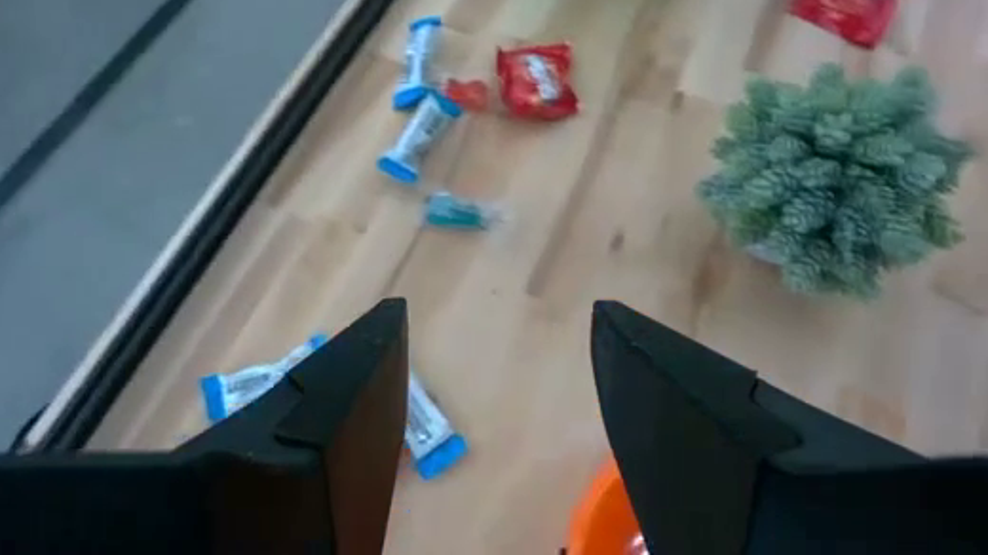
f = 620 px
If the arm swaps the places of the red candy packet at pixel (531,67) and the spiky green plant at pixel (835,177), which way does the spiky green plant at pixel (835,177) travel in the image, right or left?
left
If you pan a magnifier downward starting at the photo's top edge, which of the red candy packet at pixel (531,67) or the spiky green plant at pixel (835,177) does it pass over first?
the red candy packet
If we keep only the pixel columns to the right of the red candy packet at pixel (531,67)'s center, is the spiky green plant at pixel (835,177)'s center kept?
yes
